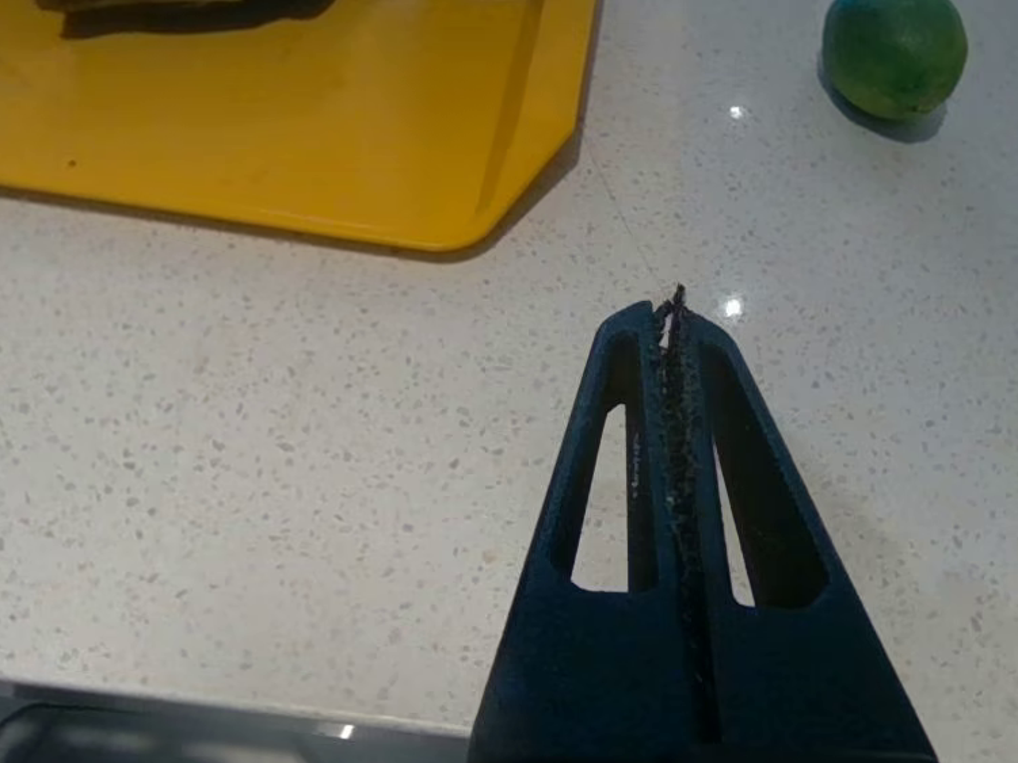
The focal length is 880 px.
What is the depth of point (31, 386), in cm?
33.0
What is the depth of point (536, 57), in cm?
41.5
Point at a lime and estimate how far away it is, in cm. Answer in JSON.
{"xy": [893, 53], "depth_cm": 41.2}
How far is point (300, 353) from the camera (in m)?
0.349
